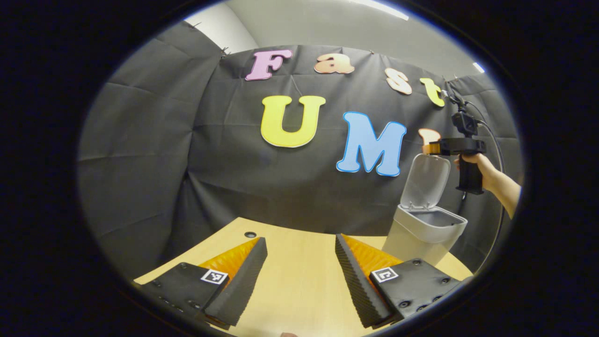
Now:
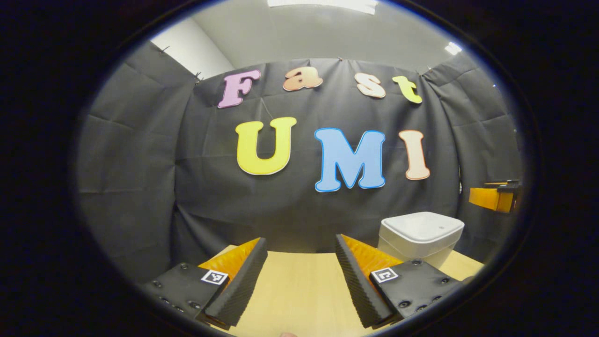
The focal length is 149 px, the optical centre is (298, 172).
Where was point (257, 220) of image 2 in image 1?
[273, 193]
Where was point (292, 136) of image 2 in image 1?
[320, 115]
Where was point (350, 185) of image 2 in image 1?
[368, 169]
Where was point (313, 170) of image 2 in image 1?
[336, 149]
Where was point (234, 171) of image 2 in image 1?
[256, 141]
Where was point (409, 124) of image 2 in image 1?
[429, 124]
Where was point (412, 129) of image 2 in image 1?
[432, 129]
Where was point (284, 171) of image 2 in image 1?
[308, 146]
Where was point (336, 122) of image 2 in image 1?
[364, 108]
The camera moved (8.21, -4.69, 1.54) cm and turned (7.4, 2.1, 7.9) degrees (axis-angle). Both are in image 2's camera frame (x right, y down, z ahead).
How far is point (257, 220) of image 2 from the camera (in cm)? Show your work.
Match in image 1: (273, 193)
Lens distortion: too large to triangulate
Depth by eye ≈ 75.1 cm
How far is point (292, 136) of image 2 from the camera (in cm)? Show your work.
Match in image 1: (320, 115)
Lens distortion: too large to triangulate
Depth by eye ≈ 78.8 cm
